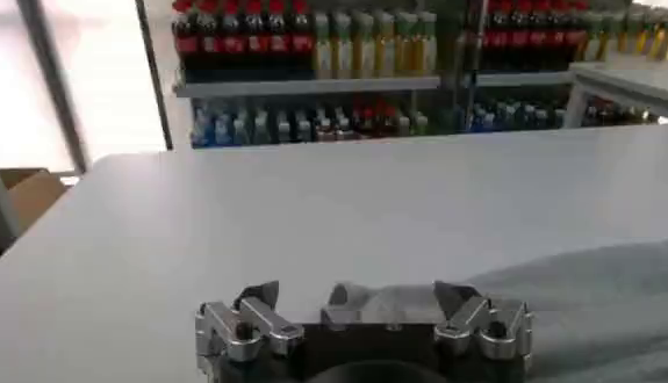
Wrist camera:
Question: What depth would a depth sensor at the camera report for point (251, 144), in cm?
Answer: 135 cm

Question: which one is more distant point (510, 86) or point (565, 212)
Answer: Point (510, 86)

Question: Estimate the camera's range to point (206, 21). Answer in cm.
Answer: 116 cm

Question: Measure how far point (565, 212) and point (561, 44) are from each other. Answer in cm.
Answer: 123 cm

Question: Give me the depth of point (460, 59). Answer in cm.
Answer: 122 cm

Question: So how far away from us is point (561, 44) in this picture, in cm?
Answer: 136 cm

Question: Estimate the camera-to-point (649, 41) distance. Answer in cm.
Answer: 139 cm

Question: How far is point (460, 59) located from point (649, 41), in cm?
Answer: 78 cm

